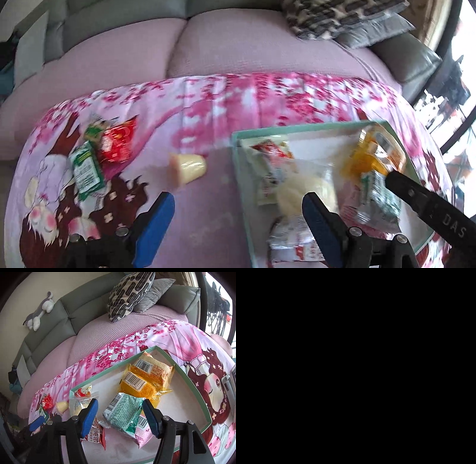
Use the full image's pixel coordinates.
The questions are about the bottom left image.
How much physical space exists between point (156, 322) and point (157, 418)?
0.439 metres

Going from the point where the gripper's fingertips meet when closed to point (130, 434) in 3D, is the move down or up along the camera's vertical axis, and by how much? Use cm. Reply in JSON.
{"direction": "down", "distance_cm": 4.4}

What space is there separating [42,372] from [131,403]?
32.56 inches

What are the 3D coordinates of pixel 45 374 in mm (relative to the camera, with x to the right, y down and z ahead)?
(-566, -12, 515)

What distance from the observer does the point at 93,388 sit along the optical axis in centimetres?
25.4

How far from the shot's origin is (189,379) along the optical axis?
0.465ft

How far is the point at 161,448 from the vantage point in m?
0.039

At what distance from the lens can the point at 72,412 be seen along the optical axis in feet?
0.656

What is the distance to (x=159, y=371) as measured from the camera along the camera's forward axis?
0.168m

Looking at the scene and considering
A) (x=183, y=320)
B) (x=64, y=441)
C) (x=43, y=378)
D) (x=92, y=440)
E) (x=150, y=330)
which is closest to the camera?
(x=92, y=440)

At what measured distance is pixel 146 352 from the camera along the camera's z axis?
199 millimetres

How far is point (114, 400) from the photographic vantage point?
0.148 metres

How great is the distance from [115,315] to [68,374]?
39.7 cm

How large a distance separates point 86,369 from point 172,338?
32.2 cm

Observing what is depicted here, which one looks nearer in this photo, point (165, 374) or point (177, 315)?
point (165, 374)

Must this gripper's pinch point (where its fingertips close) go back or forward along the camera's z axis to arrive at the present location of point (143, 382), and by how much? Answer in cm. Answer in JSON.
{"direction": "forward", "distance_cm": 2.8}

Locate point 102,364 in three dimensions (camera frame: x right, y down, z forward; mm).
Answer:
(-58, -39, 296)

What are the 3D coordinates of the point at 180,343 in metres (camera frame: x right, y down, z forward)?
(0.193, -0.105, 0.226)

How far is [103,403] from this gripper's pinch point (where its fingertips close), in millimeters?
102

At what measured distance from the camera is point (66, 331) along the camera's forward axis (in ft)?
2.431

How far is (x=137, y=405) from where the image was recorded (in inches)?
5.03

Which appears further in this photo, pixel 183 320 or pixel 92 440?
pixel 183 320

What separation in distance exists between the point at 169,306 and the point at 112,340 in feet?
1.439

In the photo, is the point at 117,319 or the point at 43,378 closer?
the point at 117,319

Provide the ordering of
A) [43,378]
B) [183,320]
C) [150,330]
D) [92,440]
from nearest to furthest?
[92,440] → [150,330] → [183,320] → [43,378]

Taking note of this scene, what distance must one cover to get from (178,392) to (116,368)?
16.5 centimetres

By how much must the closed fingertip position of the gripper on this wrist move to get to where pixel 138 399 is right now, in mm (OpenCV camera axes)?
(29, -1, 6)
